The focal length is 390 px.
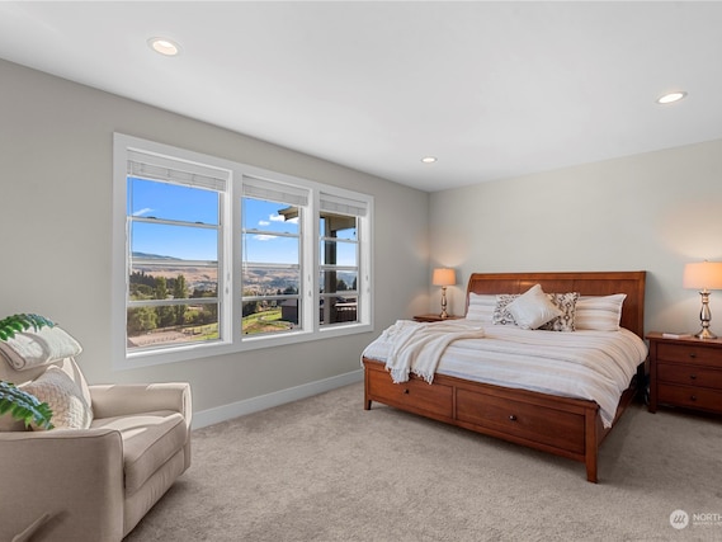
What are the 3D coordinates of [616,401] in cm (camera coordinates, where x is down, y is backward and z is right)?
(83, -248, 162)

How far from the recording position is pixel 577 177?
4.49 meters

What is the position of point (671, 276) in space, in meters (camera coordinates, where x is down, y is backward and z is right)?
(0.05, -3.92, 3.12)

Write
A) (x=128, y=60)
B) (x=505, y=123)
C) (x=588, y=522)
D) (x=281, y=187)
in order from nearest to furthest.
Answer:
(x=588, y=522) < (x=128, y=60) < (x=505, y=123) < (x=281, y=187)

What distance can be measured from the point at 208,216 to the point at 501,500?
305 centimetres

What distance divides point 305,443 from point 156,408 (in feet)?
3.64

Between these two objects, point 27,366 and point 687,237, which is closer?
point 27,366

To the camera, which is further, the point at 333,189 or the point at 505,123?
the point at 333,189

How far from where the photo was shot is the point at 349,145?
3.81 meters

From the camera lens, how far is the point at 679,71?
2481mm

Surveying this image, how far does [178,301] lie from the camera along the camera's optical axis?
3207 mm

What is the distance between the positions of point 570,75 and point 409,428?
281 centimetres

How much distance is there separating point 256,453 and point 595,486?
2154mm

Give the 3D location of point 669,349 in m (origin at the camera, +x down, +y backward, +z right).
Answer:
(0.71, -3.50, 2.76)

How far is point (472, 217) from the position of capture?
17.5 ft

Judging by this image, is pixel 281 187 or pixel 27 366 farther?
pixel 281 187

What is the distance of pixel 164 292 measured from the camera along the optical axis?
124 inches

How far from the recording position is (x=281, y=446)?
2843 mm

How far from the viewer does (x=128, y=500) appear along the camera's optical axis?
1757mm

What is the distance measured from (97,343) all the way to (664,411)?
4.77 metres

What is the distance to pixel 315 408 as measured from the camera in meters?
3.67

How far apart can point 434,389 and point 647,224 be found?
2939mm

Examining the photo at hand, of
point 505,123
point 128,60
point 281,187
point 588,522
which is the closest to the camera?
point 588,522
